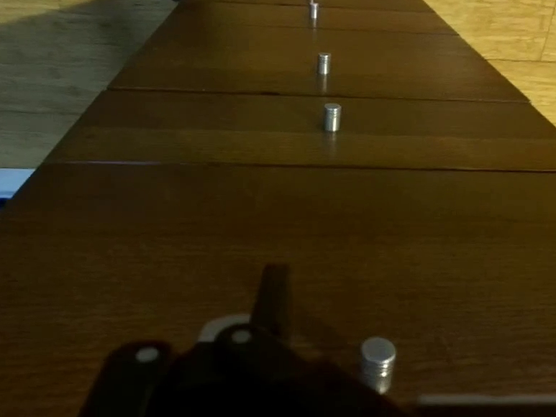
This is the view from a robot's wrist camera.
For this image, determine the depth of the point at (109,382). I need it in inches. 4.0 inches.
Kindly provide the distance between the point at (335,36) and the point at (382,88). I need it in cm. 17.7 centimetres.
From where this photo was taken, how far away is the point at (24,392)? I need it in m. 0.184 metres.
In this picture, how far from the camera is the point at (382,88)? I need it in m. 0.451 metres.
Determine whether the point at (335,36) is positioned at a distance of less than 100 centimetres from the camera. Yes.
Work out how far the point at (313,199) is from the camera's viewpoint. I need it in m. 0.292 metres.
